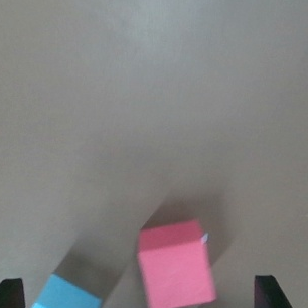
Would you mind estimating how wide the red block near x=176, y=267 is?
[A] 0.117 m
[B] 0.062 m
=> [B] 0.062 m
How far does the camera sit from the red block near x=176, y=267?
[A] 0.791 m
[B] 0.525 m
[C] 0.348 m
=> [C] 0.348 m
